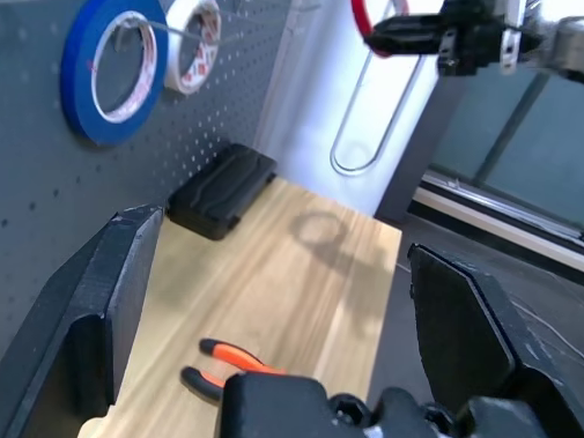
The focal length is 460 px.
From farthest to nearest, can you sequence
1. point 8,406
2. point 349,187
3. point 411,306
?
point 411,306 → point 349,187 → point 8,406

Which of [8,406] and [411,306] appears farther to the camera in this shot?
[411,306]

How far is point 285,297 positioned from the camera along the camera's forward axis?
50.8 cm

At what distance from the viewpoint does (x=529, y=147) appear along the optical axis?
1934mm

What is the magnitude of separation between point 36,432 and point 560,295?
210.1 cm

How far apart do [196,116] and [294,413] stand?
49.6cm

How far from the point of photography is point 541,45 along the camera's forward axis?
358 millimetres

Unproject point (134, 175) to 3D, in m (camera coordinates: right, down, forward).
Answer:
(-0.153, -0.043, 0.436)

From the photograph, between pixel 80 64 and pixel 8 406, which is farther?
pixel 80 64

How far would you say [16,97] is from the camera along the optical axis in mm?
259

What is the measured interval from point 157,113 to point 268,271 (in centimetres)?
21.8

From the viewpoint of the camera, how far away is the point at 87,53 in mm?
285

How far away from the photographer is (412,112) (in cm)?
97.5

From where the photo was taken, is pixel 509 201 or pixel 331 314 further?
pixel 509 201

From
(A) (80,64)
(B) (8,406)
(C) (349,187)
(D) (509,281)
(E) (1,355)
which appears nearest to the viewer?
(B) (8,406)

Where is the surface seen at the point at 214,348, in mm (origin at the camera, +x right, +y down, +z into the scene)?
(-72, 119, 417)

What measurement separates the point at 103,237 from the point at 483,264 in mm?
1955

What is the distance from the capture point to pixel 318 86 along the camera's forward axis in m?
0.913

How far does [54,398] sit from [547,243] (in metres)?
2.125

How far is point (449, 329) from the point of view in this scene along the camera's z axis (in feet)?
0.345

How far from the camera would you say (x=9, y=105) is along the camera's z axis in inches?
10.08

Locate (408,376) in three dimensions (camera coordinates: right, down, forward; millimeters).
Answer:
(320, 435, 1285)
